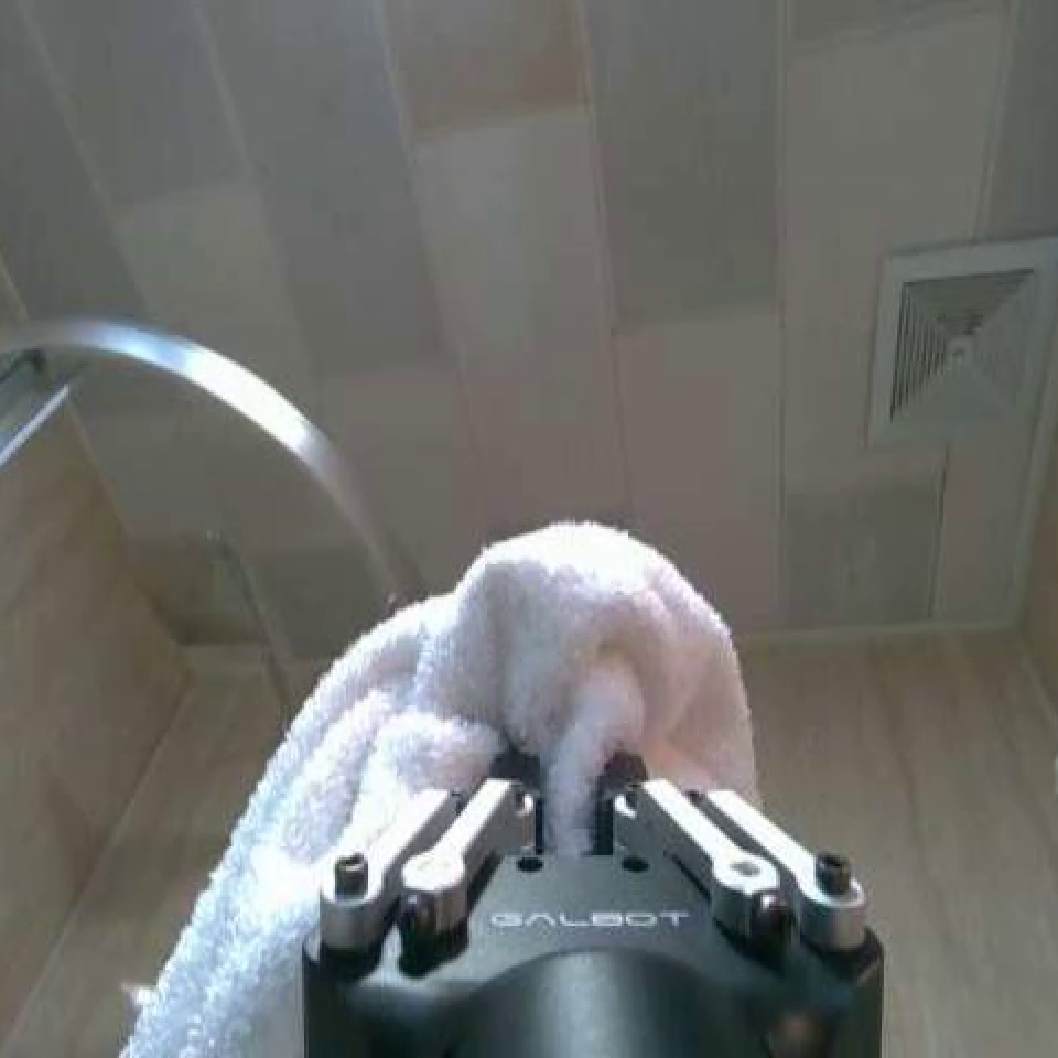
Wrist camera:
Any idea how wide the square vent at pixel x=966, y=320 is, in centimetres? Around 28.2 cm
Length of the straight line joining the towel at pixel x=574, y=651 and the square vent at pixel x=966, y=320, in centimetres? Around 127.1 cm
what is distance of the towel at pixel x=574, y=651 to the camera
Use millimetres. Around 210 mm
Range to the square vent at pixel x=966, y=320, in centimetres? Around 120.8 cm
